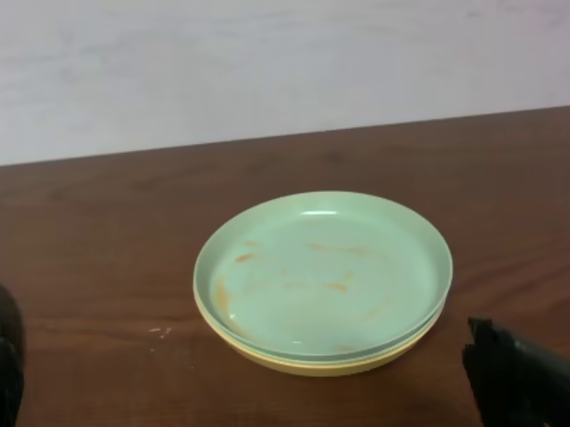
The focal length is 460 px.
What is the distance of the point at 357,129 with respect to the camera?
635 mm

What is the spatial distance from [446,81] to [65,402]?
57.3cm

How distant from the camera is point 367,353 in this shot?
0.283 metres

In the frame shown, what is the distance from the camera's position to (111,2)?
0.515 metres

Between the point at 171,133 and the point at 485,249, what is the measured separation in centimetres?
41.1

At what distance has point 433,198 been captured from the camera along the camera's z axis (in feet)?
1.555

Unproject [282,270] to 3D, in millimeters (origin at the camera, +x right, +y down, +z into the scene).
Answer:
(-3, 47, 376)

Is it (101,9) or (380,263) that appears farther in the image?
(101,9)

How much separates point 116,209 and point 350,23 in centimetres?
36.1

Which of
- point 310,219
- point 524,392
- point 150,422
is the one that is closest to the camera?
point 524,392

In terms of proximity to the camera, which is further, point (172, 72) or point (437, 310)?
point (172, 72)

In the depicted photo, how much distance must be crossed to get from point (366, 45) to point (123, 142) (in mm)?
346

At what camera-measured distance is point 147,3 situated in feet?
1.711

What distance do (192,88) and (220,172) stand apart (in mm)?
126

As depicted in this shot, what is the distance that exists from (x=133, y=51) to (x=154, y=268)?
30.4cm

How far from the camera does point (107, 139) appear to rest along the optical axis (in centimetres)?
60.6

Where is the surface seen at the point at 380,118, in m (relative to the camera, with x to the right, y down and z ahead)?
(0.128, -0.131, 0.639)

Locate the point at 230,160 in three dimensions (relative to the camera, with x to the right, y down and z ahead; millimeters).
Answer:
(-71, -68, 576)

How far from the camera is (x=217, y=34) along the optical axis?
0.551 m

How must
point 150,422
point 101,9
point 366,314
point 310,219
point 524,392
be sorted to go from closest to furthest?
point 524,392 → point 150,422 → point 366,314 → point 310,219 → point 101,9

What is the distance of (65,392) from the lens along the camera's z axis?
28.6 centimetres

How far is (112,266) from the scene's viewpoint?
399 millimetres

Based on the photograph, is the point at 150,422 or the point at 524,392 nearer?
the point at 524,392
